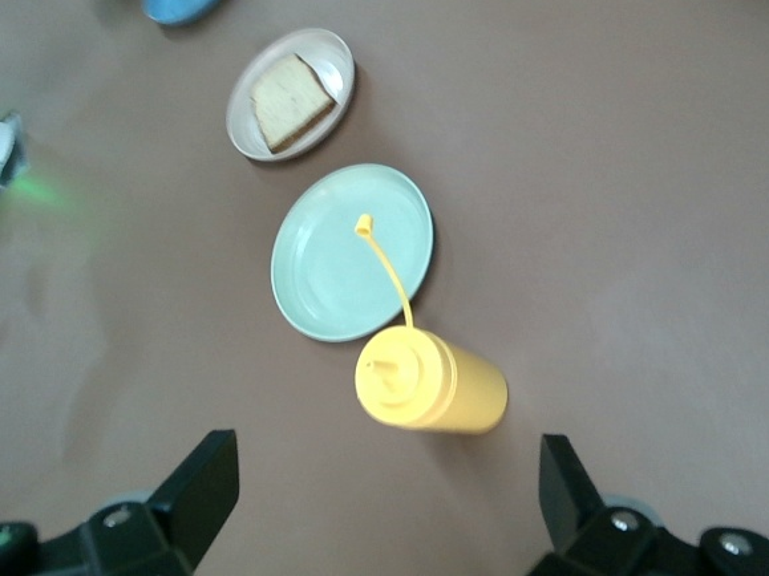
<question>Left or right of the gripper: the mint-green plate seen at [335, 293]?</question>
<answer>left</answer>
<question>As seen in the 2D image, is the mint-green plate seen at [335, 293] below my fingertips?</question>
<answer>no</answer>
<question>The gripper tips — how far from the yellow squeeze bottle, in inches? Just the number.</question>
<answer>5.8</answer>
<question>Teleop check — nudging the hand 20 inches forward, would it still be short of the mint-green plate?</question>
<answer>no</answer>
